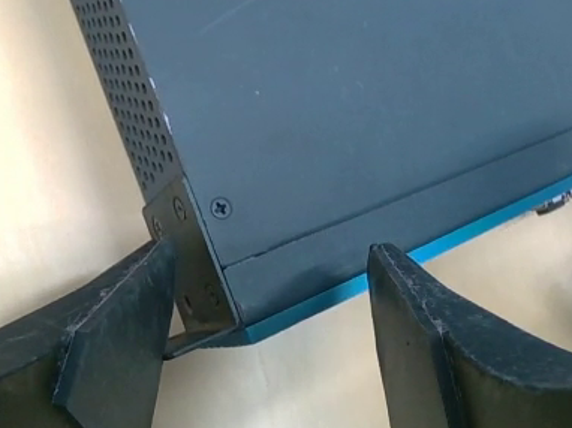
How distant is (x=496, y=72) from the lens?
19.6 centimetres

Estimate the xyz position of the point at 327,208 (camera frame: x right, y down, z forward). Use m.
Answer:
(0.011, -0.002, 0.157)

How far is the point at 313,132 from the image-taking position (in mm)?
161

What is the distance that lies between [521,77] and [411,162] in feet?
0.206

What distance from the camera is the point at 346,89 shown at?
6.64 inches

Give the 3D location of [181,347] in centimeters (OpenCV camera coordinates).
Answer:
(-2.7, 3.4, 15.3)

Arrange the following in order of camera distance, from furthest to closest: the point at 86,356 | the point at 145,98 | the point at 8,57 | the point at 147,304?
the point at 8,57 → the point at 145,98 → the point at 147,304 → the point at 86,356

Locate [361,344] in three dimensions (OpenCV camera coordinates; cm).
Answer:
(2.6, 4.5, 20.5)

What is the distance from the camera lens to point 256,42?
16.0cm

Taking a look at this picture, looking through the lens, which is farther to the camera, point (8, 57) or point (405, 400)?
point (8, 57)

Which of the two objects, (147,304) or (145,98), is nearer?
(147,304)

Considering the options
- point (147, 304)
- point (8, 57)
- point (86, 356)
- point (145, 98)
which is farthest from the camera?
point (8, 57)

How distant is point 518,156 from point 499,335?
12.1cm

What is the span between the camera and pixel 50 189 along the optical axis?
0.556ft

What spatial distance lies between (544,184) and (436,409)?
0.135 metres

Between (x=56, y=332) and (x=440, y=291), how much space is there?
65mm

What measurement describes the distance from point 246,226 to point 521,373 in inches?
3.55

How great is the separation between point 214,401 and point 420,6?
14.1 centimetres

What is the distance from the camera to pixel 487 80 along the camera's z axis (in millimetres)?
193

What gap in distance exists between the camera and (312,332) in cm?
19.8

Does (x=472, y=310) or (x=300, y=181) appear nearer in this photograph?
(x=472, y=310)

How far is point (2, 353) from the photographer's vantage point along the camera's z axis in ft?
0.264

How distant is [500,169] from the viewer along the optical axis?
186mm
